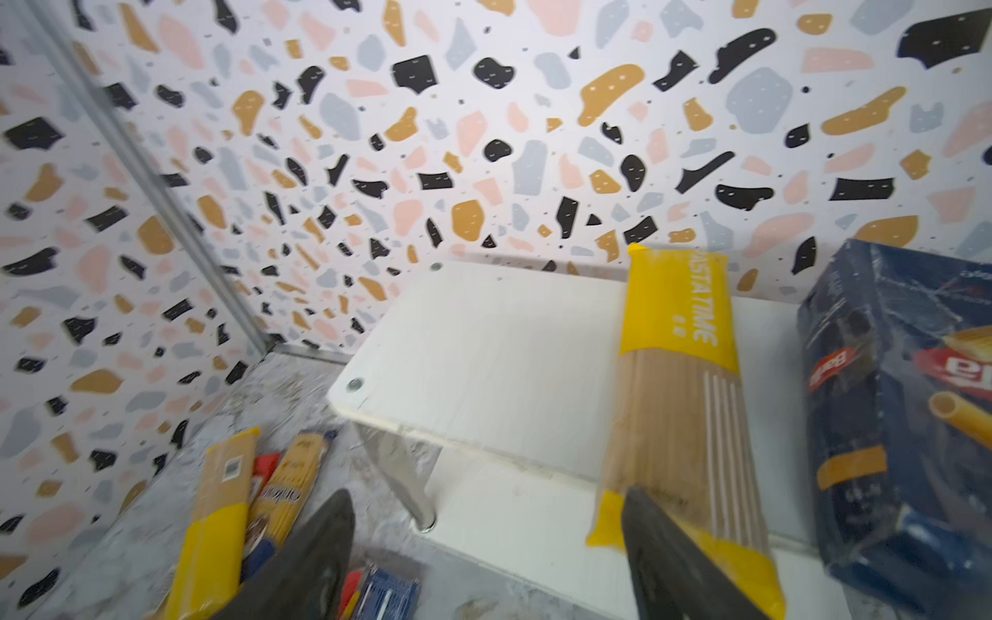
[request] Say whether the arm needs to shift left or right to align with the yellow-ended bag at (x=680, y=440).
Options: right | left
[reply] right
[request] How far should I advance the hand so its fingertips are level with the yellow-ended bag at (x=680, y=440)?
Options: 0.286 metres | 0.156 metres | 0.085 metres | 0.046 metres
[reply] 0.085 metres
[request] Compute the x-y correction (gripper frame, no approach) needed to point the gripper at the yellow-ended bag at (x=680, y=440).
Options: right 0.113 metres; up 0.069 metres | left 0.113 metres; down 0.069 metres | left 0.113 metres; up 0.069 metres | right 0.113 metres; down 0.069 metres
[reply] right 0.113 metres; down 0.069 metres
